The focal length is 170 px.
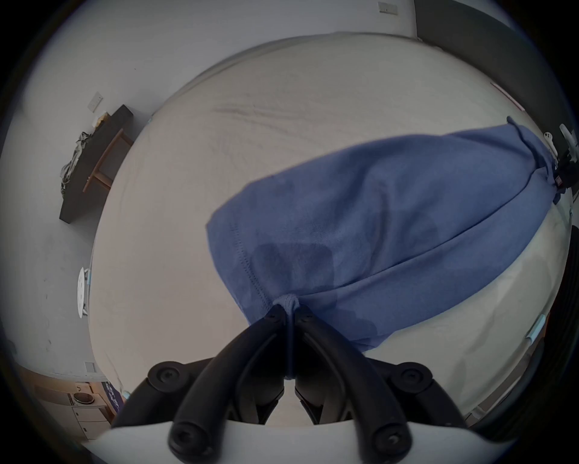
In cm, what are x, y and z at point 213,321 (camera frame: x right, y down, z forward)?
(-6.9, 8.0, 13.1)

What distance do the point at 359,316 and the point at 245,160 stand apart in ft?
0.658

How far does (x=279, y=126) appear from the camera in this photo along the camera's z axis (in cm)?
20.1

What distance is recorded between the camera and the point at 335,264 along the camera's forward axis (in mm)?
134

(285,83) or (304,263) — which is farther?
(285,83)

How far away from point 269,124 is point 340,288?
0.221 metres

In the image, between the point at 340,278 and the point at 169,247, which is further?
the point at 169,247

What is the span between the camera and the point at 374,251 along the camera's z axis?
13.1 centimetres

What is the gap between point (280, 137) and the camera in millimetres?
190

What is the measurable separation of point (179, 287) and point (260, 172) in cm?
15.3

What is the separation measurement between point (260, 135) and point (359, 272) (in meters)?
0.201

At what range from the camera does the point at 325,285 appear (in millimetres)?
131

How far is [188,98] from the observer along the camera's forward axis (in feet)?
1.520

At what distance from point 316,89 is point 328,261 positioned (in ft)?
0.929

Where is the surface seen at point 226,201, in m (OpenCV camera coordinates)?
(-0.067, -0.033, 0.172)

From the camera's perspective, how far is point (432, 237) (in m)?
0.122

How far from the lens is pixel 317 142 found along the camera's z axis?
17.2 centimetres

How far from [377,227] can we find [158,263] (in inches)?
9.92

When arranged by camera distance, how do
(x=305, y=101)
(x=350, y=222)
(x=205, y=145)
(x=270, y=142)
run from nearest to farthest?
(x=350, y=222)
(x=270, y=142)
(x=305, y=101)
(x=205, y=145)

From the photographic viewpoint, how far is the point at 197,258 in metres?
0.159

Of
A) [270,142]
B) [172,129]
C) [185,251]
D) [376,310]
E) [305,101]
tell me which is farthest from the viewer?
[172,129]

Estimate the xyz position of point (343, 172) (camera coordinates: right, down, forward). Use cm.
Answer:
(5.0, -5.6, 14.7)

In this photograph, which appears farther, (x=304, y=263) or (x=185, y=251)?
(x=185, y=251)
